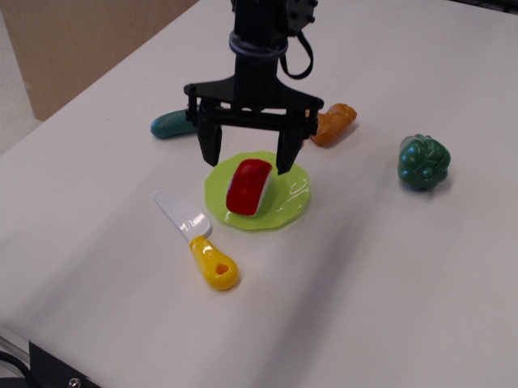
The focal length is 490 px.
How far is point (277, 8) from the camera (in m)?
0.300
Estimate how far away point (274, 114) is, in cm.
37.8
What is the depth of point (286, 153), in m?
0.382
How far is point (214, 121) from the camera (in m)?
0.366
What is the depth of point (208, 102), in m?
0.370
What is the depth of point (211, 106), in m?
0.367
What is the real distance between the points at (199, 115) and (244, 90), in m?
0.041
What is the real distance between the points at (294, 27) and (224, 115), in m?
0.089
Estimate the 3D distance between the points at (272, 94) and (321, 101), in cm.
4.1
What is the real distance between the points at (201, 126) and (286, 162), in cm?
7.2
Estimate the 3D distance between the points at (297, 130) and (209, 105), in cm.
6.8
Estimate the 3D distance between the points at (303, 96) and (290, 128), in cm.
2.6
